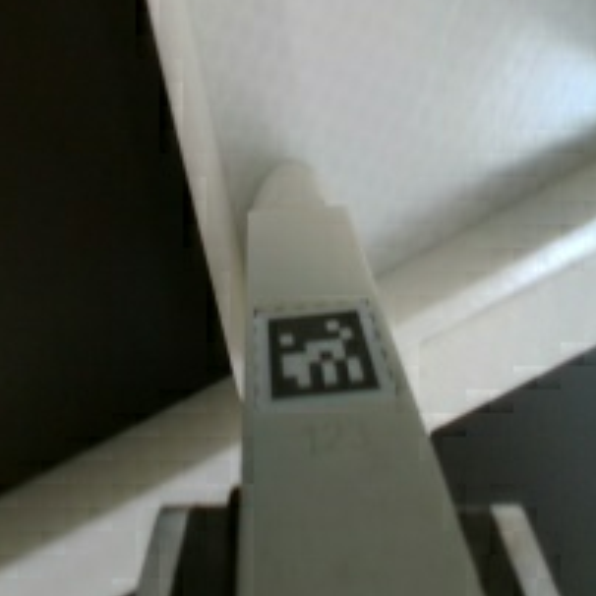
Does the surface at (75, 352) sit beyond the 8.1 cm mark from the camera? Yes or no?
yes

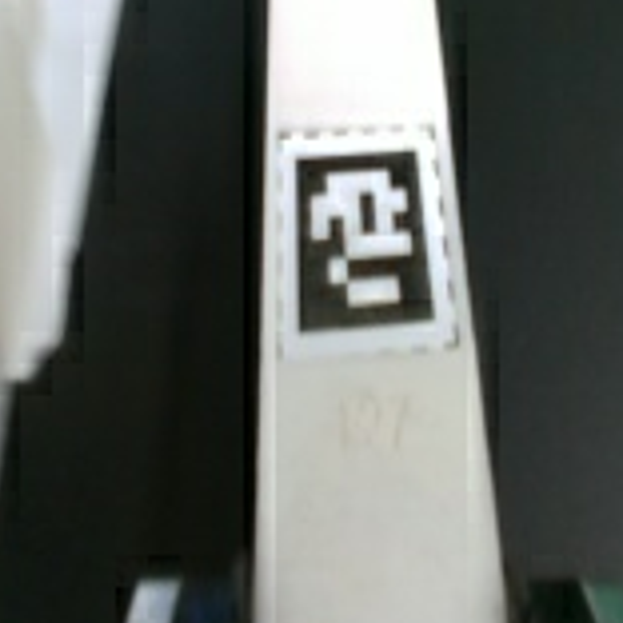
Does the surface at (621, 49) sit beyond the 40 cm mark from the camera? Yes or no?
no

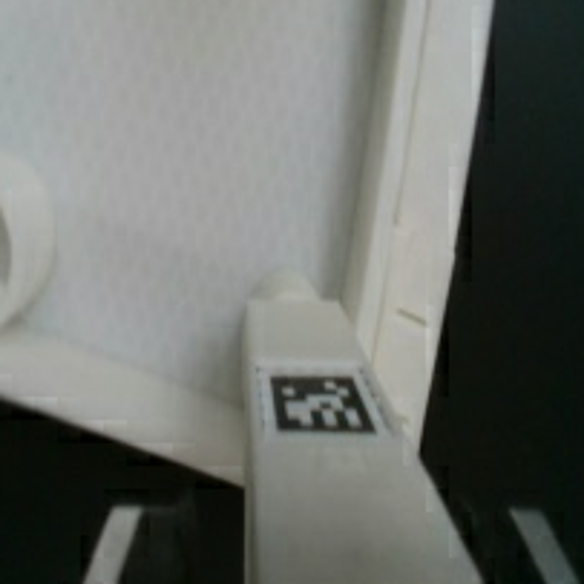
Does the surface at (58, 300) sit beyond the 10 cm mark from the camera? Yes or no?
yes

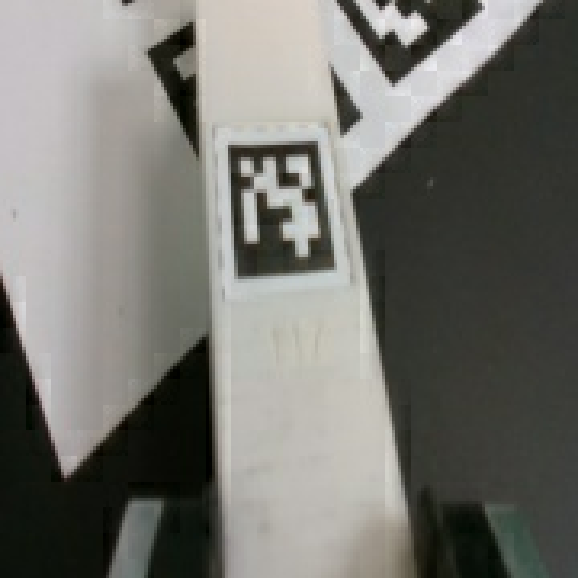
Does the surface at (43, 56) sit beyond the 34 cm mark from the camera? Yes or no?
no

